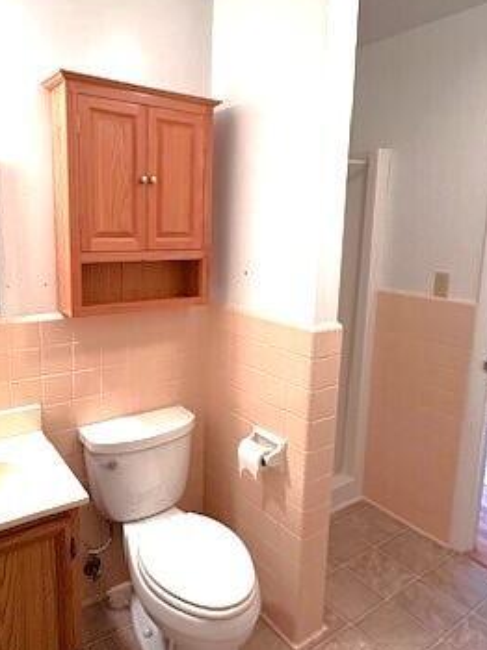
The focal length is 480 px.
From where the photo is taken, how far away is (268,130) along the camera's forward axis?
64.0 inches

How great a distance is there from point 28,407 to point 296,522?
1.00 meters

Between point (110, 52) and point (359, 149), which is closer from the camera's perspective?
point (110, 52)

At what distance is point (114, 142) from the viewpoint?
1456 mm

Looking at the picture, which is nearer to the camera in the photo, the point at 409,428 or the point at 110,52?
the point at 110,52

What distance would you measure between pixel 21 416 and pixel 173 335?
24.9 inches

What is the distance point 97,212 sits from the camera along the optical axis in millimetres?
1471

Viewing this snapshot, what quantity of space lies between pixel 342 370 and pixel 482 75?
1.48 meters

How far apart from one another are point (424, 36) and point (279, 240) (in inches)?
52.2

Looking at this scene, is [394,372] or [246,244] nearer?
[246,244]

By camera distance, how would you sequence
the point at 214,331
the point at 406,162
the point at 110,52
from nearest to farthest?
the point at 110,52 < the point at 214,331 < the point at 406,162

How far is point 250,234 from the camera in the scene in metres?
1.75

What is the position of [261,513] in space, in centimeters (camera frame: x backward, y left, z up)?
(-186, -5, -71)

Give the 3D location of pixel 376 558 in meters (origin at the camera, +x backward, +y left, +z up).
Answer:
(-2.28, -0.58, -1.05)

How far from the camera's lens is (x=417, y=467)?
95.4 inches

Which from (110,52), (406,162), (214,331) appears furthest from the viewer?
(406,162)

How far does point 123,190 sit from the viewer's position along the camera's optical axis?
4.94ft

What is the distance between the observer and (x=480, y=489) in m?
2.33

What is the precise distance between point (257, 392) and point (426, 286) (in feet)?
3.43

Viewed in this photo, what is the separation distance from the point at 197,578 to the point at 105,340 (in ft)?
2.71

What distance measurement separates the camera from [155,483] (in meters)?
1.70

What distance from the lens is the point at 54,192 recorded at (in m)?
1.50

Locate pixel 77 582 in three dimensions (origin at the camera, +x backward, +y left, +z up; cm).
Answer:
(-136, 48, -73)
